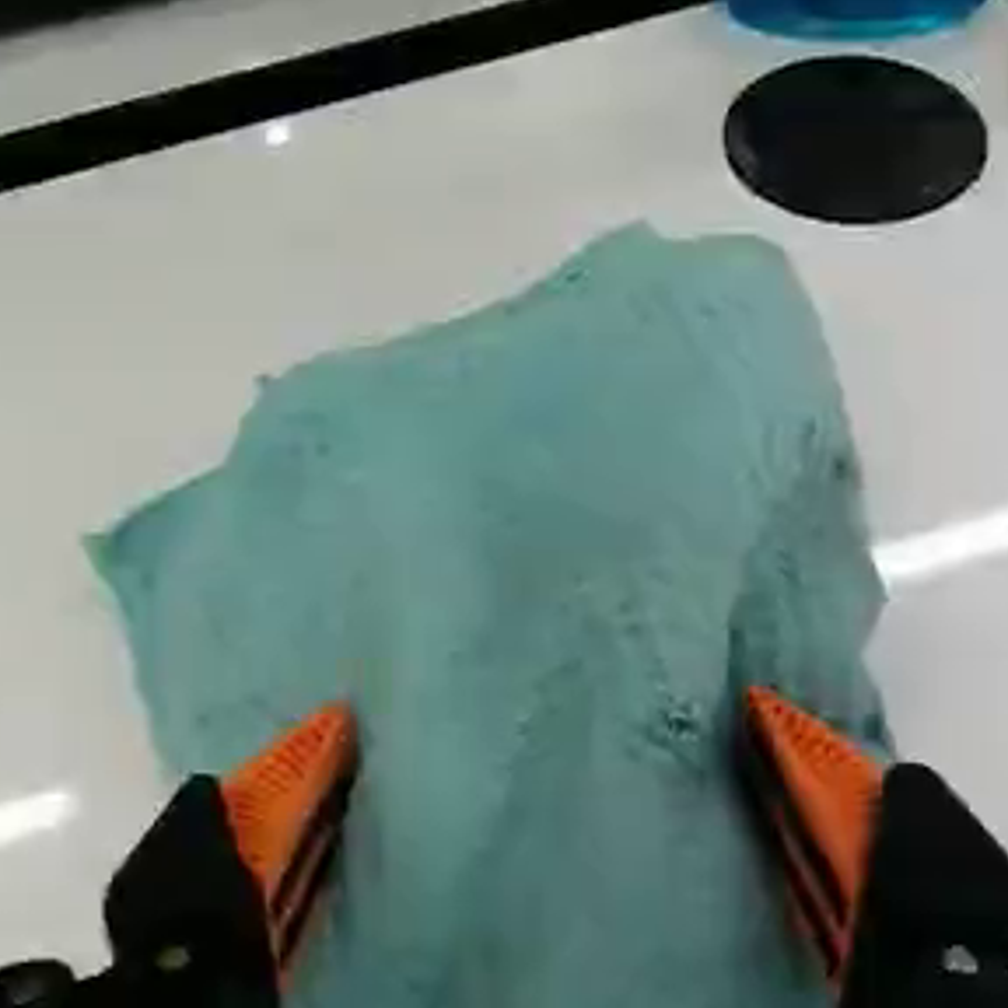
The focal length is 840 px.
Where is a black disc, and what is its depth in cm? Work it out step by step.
Position in the image: (848, 141)
Edges: (726, 140), (985, 140)
Apparent size = 985 - 726 = 259 px
True size ≈ 8.8 cm
Distance = focal length * true size / apparent size = 840 * 8.8 / 259 = 28.5 cm
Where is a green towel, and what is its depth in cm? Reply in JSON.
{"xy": [530, 526], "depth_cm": 18.7}
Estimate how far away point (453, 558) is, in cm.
18.6
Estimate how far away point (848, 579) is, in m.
0.182
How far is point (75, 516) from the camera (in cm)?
24.4
